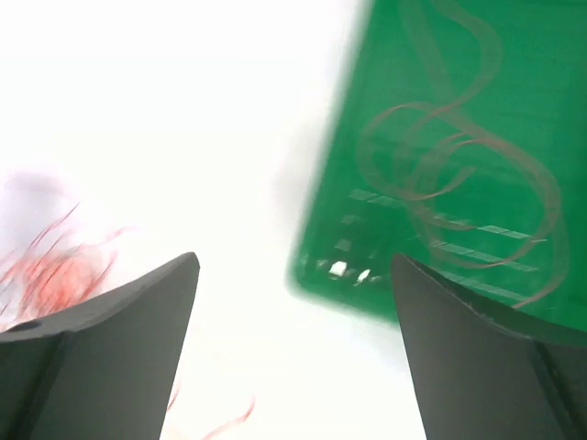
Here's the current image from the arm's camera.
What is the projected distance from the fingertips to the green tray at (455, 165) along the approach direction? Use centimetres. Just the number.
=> 18.1
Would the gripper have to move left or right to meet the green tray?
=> right
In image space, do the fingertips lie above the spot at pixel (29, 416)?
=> yes
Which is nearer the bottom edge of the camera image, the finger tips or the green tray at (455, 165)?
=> the finger tips
